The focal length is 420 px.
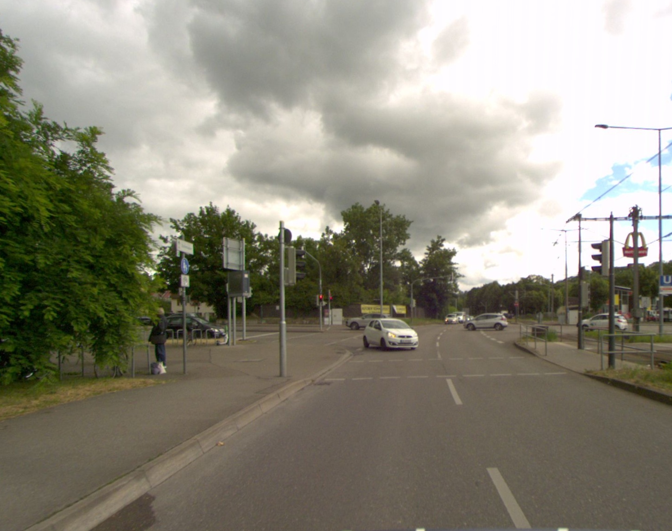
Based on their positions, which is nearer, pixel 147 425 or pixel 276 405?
pixel 147 425

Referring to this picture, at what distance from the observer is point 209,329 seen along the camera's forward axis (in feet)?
97.1

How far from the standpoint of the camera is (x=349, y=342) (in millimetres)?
25871

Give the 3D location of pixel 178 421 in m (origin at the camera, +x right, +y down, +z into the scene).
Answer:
(-2.23, 2.32, 6.55)

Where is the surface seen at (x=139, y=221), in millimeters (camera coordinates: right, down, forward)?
(-3929, -840, 10060)

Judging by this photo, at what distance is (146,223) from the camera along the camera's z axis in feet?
33.1

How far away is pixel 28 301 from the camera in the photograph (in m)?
8.41

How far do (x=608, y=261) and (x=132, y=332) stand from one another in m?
11.2

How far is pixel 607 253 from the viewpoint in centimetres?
951

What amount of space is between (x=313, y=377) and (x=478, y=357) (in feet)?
23.9

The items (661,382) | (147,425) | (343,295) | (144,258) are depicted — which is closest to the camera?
(147,425)

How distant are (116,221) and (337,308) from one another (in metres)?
40.3

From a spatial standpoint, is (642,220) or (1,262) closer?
(1,262)

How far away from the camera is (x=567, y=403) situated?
6.92 m

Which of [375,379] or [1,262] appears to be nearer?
[1,262]

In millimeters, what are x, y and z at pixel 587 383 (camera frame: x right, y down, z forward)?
(5869, 2715, 8636)

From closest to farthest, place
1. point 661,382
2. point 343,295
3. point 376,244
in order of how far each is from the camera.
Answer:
point 661,382 → point 343,295 → point 376,244

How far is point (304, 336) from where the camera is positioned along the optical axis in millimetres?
32970

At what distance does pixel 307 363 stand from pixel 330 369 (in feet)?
6.35

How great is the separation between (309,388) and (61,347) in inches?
183

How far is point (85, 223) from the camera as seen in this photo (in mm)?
9617

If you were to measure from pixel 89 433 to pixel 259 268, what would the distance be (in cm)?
5037

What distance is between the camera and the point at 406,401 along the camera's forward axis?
7.93 m
